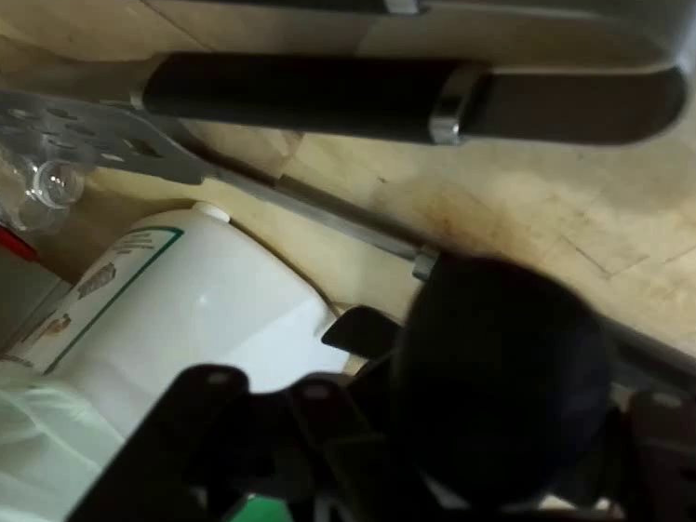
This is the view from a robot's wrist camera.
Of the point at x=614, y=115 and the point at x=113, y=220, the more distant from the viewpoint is the point at x=113, y=220.
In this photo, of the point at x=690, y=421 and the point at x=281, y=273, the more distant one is the point at x=281, y=273.
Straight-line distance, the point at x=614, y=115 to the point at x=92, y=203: 39.4 centimeters.
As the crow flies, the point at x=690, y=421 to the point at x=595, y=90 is 9.9 centimeters.
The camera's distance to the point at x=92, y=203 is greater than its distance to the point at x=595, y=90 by 29.6 centimeters.
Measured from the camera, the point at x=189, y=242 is 37.5 centimeters away.
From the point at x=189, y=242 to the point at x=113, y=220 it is 14.3 centimeters.
